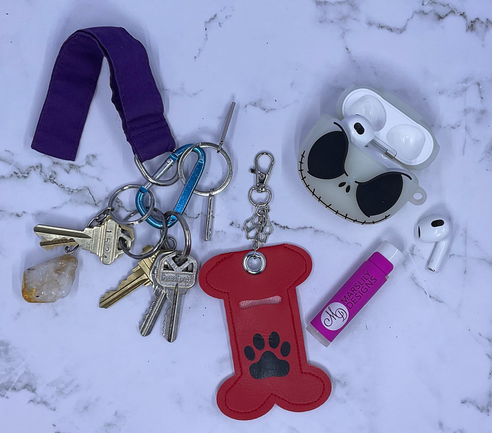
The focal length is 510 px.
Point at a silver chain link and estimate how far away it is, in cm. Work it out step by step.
Position in the image: (262, 209)
Endpoints: (255, 258), (265, 152)
Size in pixels = sqrt((265 - 255)**2 + (258 - 152)**2) = 106 px
True size ~ 6.0 cm
Depth = focal length * true size / size in pixels = 510 * 6.0 / 106 = 28.9 cm
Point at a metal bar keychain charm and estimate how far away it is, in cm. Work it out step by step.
Position in the image: (211, 194)
Endpoints: (205, 240), (231, 102)
Size in pixels = sqrt((231 - 205)**2 + (240 - 102)**2) = 140 px
True size ~ 7.7 cm
Depth = focal length * true size / size in pixels = 510 * 7.7 / 140 = 28.1 cm
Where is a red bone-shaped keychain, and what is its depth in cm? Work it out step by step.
Position in the image: (264, 325)
Endpoints: (267, 153), (271, 407)
Size in pixels = sqrt((271 - 267)**2 + (407 - 153)**2) = 254 px
True size ~ 14.2 cm
Depth = focal length * true size / size in pixels = 510 * 14.2 / 254 = 28.5 cm
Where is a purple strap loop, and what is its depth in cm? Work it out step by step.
Position in the image: (83, 89)
Endpoints: (47, 90), (162, 100)
Size in pixels = sqrt((162 - 47)**2 + (100 - 90)**2) = 115 px
True size ~ 6.1 cm
Depth = focal length * true size / size in pixels = 510 * 6.1 / 115 = 27.1 cm
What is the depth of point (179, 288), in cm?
28.2
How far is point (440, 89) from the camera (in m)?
0.287
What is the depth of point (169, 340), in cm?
28.5
